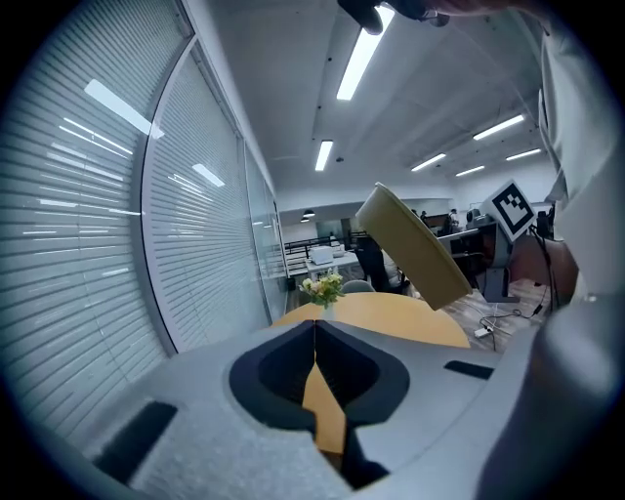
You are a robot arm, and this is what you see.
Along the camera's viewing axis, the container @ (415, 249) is 11.4 cm out.
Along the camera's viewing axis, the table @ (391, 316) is 73.5 cm out.
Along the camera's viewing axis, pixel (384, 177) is 498.7 cm out.
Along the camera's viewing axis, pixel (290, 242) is 586.4 cm out.
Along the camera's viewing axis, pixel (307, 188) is 482.6 cm out.
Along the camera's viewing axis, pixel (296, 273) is 492.7 cm out.
